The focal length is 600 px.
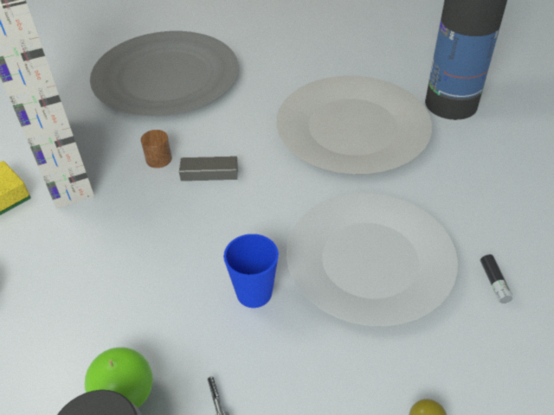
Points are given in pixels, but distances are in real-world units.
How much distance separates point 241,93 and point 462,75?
372 mm

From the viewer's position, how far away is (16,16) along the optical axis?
674mm

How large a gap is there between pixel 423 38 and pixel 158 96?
20.47 inches

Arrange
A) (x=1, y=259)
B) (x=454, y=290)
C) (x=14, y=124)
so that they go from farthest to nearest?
(x=14, y=124)
(x=1, y=259)
(x=454, y=290)

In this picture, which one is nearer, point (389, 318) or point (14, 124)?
point (389, 318)

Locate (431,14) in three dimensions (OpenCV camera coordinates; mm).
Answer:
(314, -393, 1229)

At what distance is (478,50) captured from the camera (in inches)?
35.50

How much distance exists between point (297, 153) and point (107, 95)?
36.1 cm

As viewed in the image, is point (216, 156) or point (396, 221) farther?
point (216, 156)

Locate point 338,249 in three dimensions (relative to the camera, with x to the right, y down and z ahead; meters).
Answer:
(0.082, 0.056, 0.810)

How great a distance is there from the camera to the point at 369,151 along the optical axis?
94.2 cm

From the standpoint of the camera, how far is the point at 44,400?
67.7cm

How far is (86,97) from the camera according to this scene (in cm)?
106.3

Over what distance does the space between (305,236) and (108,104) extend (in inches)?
17.30

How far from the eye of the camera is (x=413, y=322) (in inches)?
28.92

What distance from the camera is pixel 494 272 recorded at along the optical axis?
0.76 metres

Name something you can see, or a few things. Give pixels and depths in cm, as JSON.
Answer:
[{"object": "plate", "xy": [354, 124], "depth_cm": 98.8}, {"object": "cup", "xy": [251, 262], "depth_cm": 76.1}, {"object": "cylinder", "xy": [156, 149], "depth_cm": 90.5}]

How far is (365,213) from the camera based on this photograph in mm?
847
